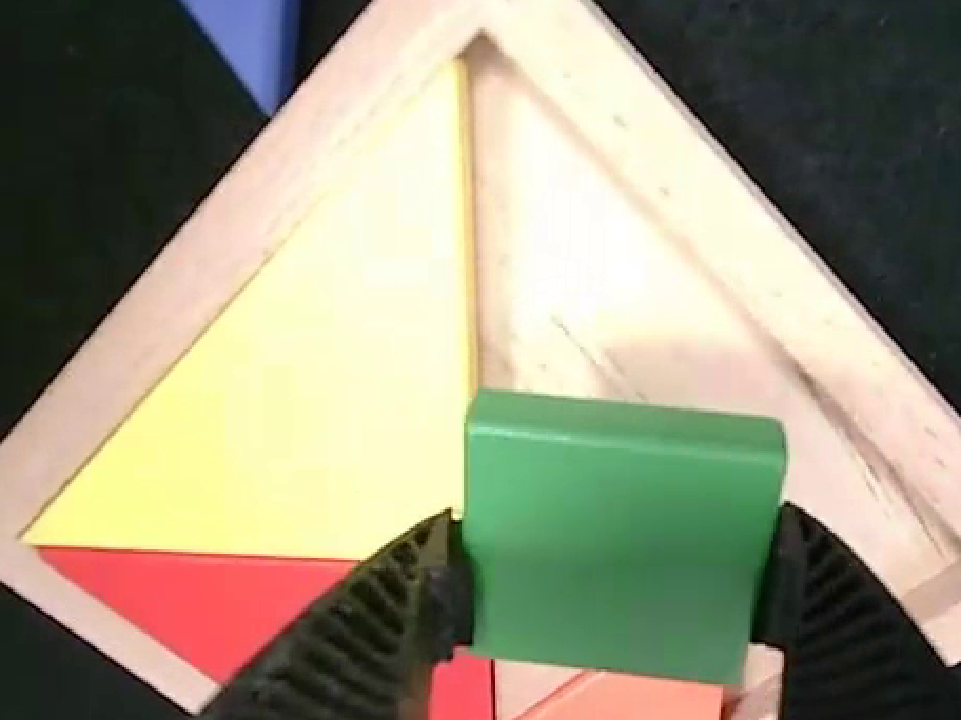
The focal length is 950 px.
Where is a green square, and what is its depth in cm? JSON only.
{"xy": [622, 537], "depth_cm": 11.4}
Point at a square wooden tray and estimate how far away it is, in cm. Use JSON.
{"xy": [766, 285], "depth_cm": 12.6}
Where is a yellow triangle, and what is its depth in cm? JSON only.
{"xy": [325, 411], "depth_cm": 13.8}
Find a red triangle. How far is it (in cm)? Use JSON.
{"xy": [241, 601], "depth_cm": 15.3}
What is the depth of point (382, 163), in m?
0.12
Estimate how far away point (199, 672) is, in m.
0.16
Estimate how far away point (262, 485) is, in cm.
14.3
